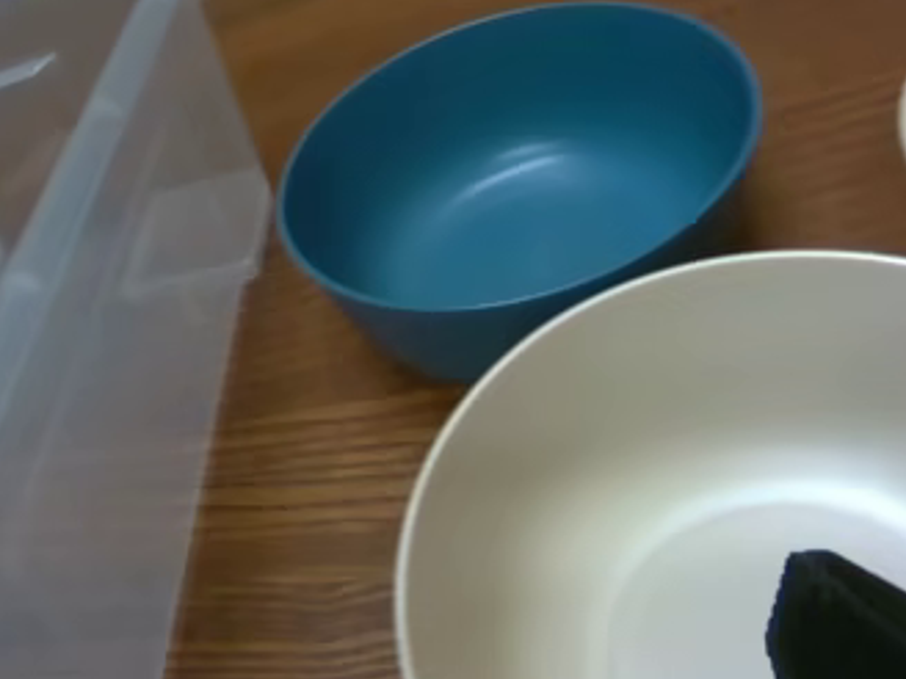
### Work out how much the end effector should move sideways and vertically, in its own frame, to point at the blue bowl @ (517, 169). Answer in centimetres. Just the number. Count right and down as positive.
[7.7, 4.7]

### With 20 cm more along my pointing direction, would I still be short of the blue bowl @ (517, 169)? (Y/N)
Y

